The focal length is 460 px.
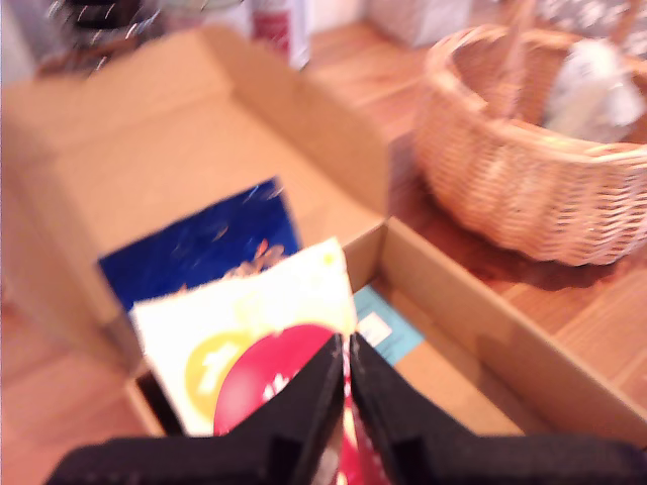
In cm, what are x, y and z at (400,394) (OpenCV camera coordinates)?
(1.4, 3.0, 9.3)

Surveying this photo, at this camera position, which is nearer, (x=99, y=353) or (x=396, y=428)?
(x=396, y=428)

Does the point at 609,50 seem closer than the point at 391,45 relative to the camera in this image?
Yes

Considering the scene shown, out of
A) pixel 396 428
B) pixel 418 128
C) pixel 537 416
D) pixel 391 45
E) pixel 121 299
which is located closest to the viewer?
pixel 396 428

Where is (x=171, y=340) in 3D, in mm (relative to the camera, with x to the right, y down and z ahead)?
(-78, 45, 226)

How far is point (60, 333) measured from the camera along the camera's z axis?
0.212 meters

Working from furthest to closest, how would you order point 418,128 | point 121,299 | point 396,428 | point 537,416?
point 418,128
point 537,416
point 121,299
point 396,428

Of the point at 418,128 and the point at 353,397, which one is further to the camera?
the point at 418,128

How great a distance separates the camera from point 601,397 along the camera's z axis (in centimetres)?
24.9

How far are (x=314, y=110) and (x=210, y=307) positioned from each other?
16.9 cm

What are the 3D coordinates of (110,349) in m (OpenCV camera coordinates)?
(-0.115, 0.053, 0.241)

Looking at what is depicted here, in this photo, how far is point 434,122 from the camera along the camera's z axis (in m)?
0.370

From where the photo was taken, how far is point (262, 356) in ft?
0.783

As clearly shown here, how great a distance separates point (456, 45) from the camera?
0.397 meters

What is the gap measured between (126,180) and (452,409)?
0.280 metres

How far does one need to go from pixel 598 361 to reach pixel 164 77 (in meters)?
0.408

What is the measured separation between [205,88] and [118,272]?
232mm

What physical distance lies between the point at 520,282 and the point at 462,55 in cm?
20.9

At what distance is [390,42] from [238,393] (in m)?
0.575

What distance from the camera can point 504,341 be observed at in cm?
28.9

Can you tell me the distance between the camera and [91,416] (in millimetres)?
290

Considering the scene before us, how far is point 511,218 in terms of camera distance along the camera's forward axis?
34.8cm

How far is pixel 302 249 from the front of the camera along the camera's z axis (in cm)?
30.5
